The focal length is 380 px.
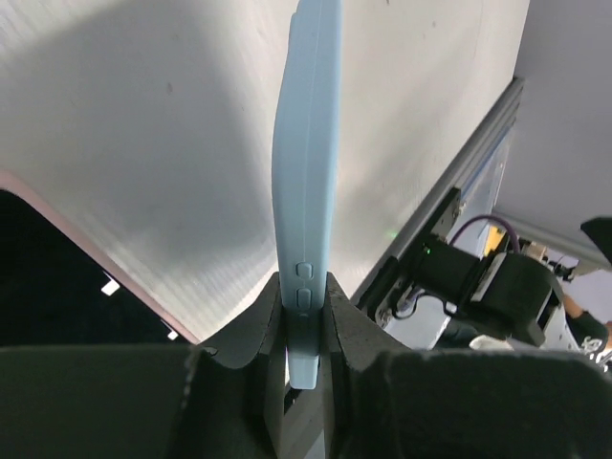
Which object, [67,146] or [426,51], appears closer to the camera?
[67,146]

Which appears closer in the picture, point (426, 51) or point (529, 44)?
point (426, 51)

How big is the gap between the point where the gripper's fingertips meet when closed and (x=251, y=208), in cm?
5.8

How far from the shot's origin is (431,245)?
1.406 feet

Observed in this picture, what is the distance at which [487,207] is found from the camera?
2.250ft

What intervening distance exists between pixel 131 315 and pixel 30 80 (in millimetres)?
87

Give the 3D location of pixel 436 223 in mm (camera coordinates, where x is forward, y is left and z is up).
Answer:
(439, -150, 14)

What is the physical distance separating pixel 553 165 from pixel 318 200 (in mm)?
666

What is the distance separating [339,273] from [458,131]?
0.22 m

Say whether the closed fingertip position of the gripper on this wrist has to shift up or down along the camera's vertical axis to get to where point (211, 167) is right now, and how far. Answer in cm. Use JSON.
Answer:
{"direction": "up", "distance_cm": 4.6}

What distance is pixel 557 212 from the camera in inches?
26.29

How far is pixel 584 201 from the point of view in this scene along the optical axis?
24.23 inches

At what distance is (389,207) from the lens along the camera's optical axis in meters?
0.34

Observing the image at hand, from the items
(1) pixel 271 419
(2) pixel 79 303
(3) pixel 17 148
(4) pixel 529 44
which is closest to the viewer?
(1) pixel 271 419

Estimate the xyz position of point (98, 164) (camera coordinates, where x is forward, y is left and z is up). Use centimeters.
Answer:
(12.3, 6.9, 2.3)

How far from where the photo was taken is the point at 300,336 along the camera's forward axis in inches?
4.30

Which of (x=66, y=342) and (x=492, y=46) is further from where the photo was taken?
(x=492, y=46)

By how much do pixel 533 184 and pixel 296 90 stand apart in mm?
708

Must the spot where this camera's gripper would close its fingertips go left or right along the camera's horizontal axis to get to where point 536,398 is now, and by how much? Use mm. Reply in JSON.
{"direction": "right", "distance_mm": 21}

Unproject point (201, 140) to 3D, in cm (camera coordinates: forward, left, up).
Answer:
(15.0, 4.3, 3.8)

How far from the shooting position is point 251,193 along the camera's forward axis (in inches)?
7.31

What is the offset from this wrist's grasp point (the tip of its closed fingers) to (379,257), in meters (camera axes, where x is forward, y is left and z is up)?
(0.221, -0.071, -0.005)

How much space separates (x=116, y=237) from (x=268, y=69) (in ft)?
0.31

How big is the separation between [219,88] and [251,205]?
6.0cm

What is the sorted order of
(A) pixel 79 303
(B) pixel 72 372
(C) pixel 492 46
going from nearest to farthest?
(B) pixel 72 372 < (A) pixel 79 303 < (C) pixel 492 46

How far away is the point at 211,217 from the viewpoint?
6.74 inches

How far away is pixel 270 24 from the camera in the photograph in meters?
0.15
